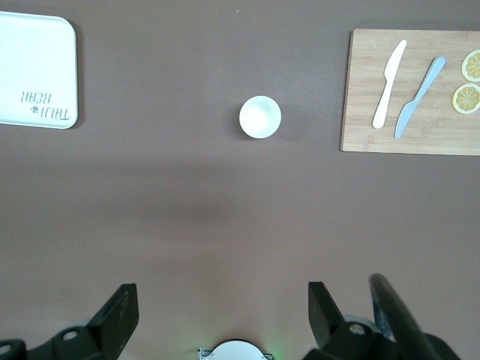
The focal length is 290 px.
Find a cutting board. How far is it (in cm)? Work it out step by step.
Pixel: (409, 90)
Opposite edges: (410, 153), (412, 30)
Size in the image = sqrt((412 - 410)**2 + (153 - 30)**2) = 123 px
Actual size ~ 23.9 cm
Distance = focal length * actual size / size in the image = 290 * 23.9 / 123 = 56.3 cm
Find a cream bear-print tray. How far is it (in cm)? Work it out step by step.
Pixel: (37, 71)
Opposite edges: (39, 15), (39, 127)
Size in the image = 127 - 15 = 112 px
Actual size ~ 22.2 cm
Distance = focal length * actual size / size in the image = 290 * 22.2 / 112 = 57.5 cm
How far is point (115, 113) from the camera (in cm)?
61.4
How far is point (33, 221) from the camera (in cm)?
66.9
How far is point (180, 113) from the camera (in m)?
0.611
